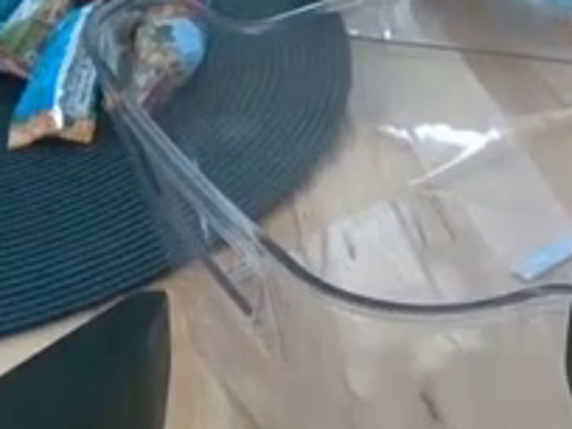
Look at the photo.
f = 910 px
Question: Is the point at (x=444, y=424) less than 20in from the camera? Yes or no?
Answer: Yes

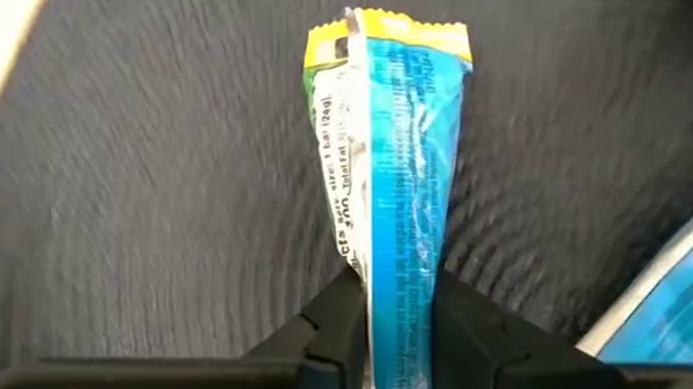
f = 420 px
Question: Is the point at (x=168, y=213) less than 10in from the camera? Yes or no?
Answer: Yes

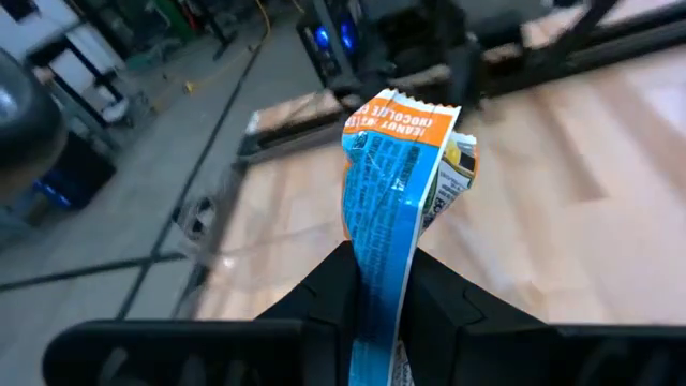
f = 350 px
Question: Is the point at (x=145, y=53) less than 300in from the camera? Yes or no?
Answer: Yes

